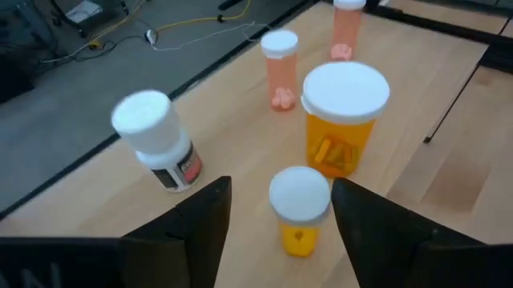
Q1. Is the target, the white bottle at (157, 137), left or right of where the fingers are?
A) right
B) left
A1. B

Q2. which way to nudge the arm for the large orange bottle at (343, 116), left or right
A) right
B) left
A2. A

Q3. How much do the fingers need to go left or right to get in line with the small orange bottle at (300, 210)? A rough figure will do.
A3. 7 mm right.

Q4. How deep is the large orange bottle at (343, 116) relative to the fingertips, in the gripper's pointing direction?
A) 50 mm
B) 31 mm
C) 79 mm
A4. B

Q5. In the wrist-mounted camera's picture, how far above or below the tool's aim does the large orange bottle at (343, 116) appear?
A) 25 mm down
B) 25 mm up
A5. B

